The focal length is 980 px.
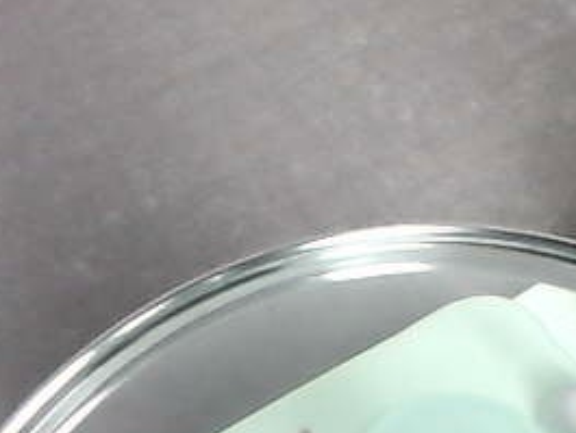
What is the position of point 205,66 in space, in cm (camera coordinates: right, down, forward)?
(-4.4, -8.2, 55.6)

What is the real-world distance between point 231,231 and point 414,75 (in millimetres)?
137

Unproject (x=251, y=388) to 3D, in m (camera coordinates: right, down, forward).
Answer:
(-0.007, 0.031, 0.181)

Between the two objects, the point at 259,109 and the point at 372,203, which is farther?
the point at 259,109

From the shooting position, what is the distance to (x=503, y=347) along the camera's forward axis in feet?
0.595

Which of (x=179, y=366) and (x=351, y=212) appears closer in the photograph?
(x=179, y=366)

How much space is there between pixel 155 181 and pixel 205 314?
33.9cm

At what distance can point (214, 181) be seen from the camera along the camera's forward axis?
0.509 m

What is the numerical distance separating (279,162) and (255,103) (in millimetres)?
43

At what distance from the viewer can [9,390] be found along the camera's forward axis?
45.3 centimetres

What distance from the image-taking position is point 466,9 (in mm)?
565

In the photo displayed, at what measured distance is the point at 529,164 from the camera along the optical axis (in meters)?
0.498

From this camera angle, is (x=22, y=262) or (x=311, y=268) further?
(x=22, y=262)

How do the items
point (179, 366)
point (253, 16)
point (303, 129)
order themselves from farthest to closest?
1. point (253, 16)
2. point (303, 129)
3. point (179, 366)

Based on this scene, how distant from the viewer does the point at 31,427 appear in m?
0.166

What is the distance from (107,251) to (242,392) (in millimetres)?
320

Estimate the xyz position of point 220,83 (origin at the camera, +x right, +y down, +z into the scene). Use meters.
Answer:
(-0.035, -0.071, 0.548)

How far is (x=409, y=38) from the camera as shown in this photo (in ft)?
1.822

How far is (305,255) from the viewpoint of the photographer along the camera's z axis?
7.18 inches

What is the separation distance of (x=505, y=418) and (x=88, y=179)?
1.402 ft

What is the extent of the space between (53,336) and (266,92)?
0.169 meters

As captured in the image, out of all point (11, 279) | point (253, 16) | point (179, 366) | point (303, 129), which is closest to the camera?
point (179, 366)

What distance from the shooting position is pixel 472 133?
0.512 m
